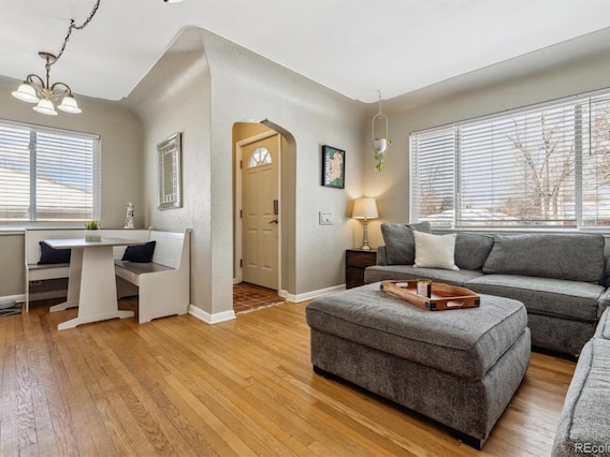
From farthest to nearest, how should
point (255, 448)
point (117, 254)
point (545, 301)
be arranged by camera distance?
1. point (117, 254)
2. point (545, 301)
3. point (255, 448)

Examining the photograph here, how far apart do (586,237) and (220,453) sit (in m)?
3.10

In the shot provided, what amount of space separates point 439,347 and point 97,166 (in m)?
4.52

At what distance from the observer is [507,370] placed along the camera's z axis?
4.85 feet

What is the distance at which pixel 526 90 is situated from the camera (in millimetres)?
3192

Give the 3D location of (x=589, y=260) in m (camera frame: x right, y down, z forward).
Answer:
(2.28, 0.25, 2.51)

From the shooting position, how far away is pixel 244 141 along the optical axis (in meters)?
4.60

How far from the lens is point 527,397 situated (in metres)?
1.67

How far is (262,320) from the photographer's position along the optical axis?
2.96 metres

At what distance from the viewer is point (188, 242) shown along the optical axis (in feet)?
10.3

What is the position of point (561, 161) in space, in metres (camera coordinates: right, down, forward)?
(2.48, -0.65, 3.03)

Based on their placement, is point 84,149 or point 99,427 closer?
point 99,427

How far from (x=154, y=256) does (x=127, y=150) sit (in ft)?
5.49

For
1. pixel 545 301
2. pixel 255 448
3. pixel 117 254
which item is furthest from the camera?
pixel 117 254

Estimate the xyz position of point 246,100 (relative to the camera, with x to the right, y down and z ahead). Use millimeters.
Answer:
(-594, -1298, 3111)

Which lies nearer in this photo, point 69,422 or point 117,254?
point 69,422

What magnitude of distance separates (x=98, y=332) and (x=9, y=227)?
204 centimetres

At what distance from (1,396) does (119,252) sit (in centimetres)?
245

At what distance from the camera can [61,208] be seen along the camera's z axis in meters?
3.82

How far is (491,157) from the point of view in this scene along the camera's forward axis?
11.3 feet

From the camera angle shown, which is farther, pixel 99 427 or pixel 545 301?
pixel 545 301

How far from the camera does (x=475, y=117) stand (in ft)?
11.6

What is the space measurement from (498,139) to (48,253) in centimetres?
504
